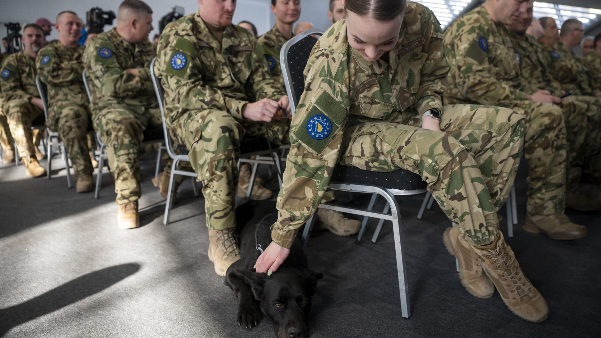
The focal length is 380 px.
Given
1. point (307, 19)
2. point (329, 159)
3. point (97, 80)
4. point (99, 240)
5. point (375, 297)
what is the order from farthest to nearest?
point (307, 19), point (97, 80), point (99, 240), point (375, 297), point (329, 159)

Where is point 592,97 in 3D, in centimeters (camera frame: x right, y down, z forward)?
(220, -54, 283)

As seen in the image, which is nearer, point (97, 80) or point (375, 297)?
point (375, 297)

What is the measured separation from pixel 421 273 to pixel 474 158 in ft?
1.97

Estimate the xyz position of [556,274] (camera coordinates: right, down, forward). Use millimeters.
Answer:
(1105, 458, 1625)

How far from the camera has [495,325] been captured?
4.19 ft

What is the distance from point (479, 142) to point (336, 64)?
1.85 ft

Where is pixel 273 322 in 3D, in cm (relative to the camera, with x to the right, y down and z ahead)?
(-9, 53, 129)

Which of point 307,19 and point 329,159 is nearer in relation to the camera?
point 329,159

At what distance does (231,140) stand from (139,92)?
59.8 inches

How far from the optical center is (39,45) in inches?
166

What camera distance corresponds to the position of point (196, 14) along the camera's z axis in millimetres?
2020

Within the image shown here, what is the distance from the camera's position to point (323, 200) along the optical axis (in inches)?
91.9

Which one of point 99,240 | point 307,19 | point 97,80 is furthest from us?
point 307,19

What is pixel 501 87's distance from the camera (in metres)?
2.12

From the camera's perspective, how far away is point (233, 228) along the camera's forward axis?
5.84 feet

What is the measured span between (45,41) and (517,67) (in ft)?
16.1

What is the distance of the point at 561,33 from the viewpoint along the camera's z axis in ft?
15.0

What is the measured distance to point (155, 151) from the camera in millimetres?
5070

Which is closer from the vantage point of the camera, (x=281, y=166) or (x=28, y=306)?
(x=28, y=306)

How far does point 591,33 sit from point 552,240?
28.5 feet

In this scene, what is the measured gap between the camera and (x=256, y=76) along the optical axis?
7.16ft

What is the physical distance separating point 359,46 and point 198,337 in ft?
3.48
